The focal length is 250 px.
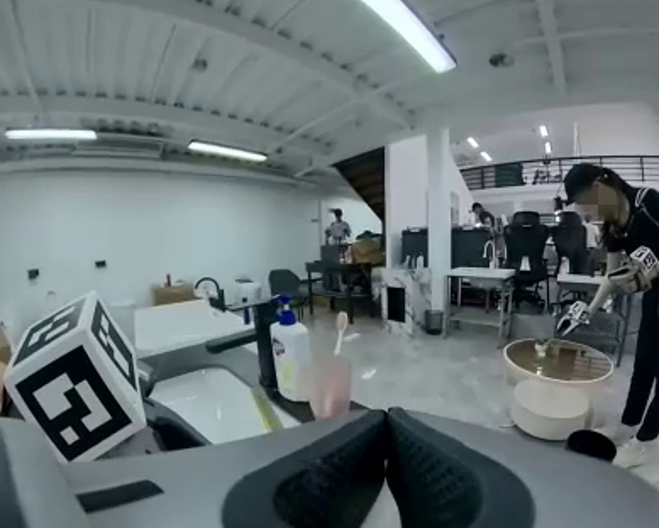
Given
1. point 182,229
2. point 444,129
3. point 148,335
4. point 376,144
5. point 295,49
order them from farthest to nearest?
point 182,229 → point 376,144 → point 444,129 → point 295,49 → point 148,335

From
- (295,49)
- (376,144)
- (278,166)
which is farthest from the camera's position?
(278,166)

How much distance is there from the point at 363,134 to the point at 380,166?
2.426ft

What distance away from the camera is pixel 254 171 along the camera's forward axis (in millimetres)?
5070

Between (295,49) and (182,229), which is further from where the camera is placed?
(182,229)

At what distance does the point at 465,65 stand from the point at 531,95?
0.926 m

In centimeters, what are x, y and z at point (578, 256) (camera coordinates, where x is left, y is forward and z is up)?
(-255.6, 190.0, 12.7)

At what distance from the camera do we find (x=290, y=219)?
19.018 ft

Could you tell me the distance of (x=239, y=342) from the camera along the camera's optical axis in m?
0.505

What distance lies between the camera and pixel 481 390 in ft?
5.412

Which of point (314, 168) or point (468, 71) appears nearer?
point (468, 71)

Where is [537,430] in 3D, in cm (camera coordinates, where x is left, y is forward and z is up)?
(-109.7, 93.5, -92.0)

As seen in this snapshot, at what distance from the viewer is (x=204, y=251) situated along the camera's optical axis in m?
4.773

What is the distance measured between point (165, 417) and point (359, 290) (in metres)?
4.309

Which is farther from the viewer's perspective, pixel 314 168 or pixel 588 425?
pixel 314 168

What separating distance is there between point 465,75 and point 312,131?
2.447 metres

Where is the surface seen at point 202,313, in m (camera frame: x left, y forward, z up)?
(1.143, 2.230, -0.427)

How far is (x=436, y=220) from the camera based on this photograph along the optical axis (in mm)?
3131

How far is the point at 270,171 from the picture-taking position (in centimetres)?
528.1

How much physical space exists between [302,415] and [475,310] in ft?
10.195

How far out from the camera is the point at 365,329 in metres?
3.472

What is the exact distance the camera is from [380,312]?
159.25 inches

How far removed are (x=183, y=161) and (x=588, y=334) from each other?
651.1 centimetres
